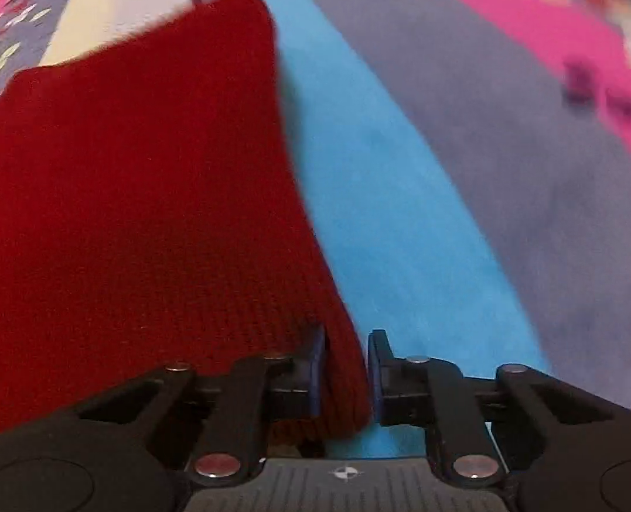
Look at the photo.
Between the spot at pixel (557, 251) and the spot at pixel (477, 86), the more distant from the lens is the spot at pixel (477, 86).
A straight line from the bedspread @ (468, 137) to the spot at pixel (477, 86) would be 52mm long.
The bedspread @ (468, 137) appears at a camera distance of 235mm.
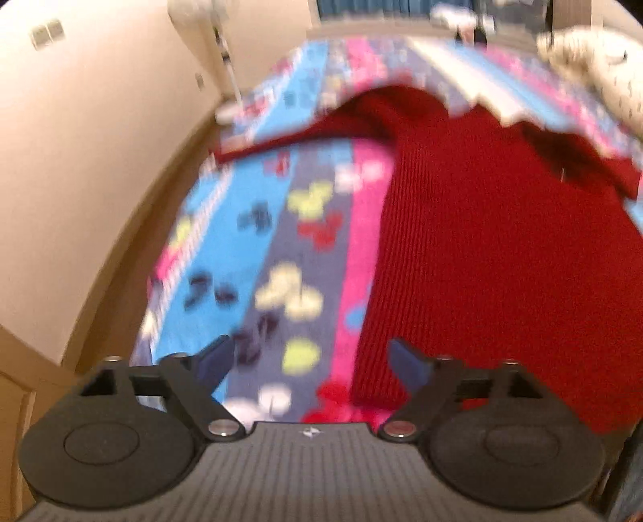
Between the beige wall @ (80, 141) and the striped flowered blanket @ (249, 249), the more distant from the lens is the beige wall.
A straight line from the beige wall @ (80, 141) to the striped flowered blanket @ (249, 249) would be 1117mm long.
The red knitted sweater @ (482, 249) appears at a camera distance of 309mm.
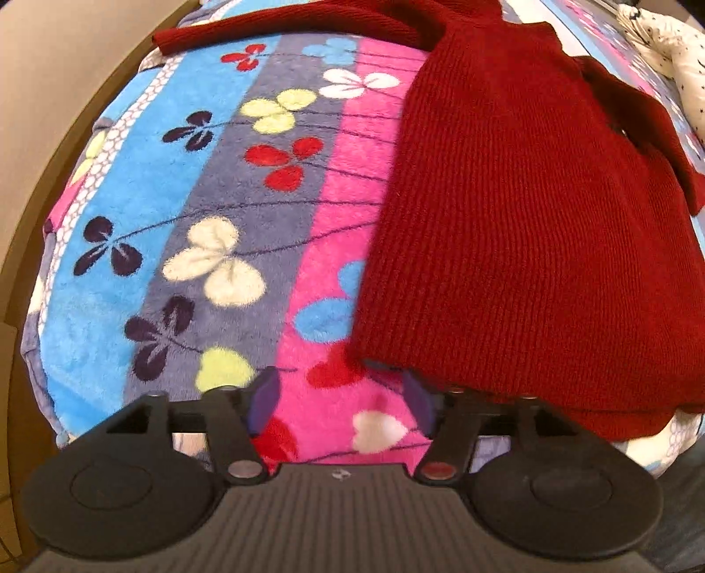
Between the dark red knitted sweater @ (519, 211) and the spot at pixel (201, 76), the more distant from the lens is the spot at pixel (201, 76).
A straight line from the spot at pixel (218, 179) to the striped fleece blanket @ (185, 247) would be 61mm long.
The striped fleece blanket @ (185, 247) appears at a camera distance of 211mm.
